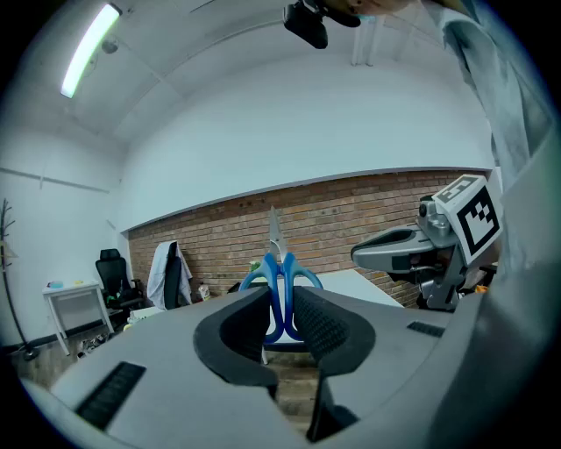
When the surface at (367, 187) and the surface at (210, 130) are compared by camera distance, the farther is the surface at (210, 130).
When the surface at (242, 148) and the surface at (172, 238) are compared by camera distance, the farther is the surface at (172, 238).
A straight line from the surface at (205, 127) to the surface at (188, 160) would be 39.6 cm long.
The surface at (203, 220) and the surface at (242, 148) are 74.9 cm apart.
